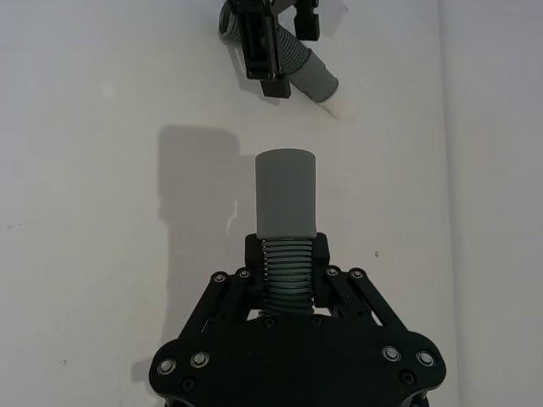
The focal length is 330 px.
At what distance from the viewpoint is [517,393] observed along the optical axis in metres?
0.36

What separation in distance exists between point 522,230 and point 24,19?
510 millimetres

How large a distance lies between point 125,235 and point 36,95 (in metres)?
0.09

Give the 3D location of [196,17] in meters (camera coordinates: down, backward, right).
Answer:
(-0.139, -0.246, -0.057)

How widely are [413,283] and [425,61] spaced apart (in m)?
0.26

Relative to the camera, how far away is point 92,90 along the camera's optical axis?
20.3 centimetres

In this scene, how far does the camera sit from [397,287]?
0.991 ft

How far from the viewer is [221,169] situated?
0.767 feet

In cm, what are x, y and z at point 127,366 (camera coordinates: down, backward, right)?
(9.4, -19.0, -8.4)

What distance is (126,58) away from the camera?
0.710 ft

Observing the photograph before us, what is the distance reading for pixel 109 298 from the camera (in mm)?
191

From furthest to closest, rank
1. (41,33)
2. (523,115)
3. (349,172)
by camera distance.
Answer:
(523,115), (349,172), (41,33)

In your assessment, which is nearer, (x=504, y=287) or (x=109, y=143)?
(x=109, y=143)

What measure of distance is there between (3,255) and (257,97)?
0.627 ft

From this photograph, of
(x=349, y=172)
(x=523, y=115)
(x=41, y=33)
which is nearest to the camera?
(x=41, y=33)

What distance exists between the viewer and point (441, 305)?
33.1cm

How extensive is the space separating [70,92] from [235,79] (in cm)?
11.0

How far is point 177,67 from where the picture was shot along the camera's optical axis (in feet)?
0.76

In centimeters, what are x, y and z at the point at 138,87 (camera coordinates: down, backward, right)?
(-7.6, -21.7, -8.8)

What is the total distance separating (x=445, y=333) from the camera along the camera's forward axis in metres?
0.33

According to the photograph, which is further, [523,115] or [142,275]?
[523,115]

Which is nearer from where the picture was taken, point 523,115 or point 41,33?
point 41,33

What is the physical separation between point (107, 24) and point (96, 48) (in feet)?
0.07
